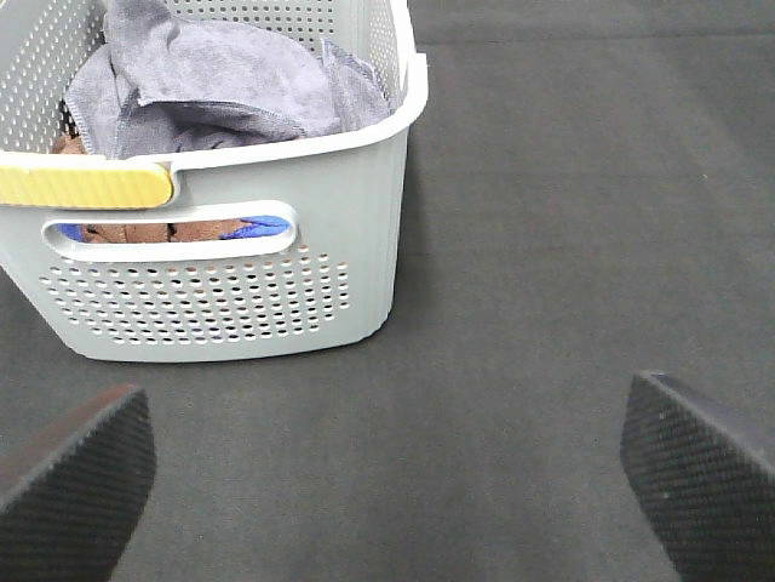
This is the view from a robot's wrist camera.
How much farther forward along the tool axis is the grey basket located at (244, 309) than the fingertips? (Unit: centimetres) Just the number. 22.7
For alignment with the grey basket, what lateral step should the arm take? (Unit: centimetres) left 8.2
